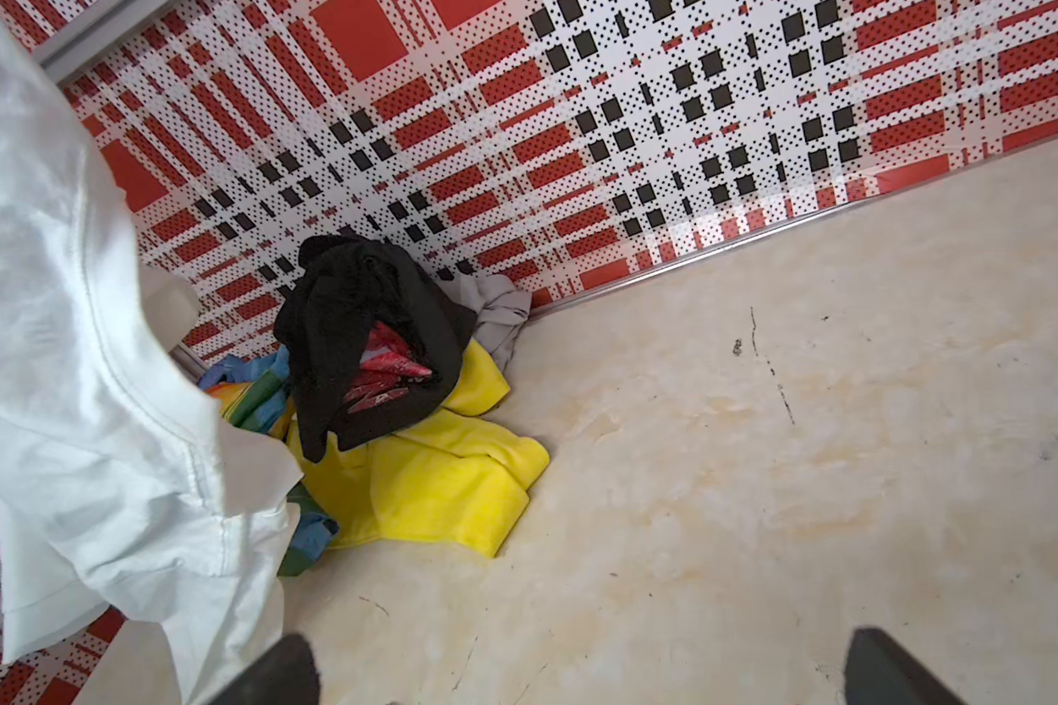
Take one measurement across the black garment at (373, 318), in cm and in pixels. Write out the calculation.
Actual span ≈ 19.0 cm
Endpoints: (354, 237), (400, 428)
Span in pixels = √((400 - 354)² + (428 - 237)²) = 196 px
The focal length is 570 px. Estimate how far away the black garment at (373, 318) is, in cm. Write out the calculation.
Distance from the camera = focal length × actual span / span in pixels = 570 × 19.0 / 196 = 55.3 cm
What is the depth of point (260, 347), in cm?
85.5
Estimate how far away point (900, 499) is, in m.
0.364
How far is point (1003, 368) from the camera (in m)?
0.395
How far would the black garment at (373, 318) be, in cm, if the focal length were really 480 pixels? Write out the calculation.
Distance from the camera = focal length × actual span / span in pixels = 480 × 19.0 / 196 = 46.5 cm
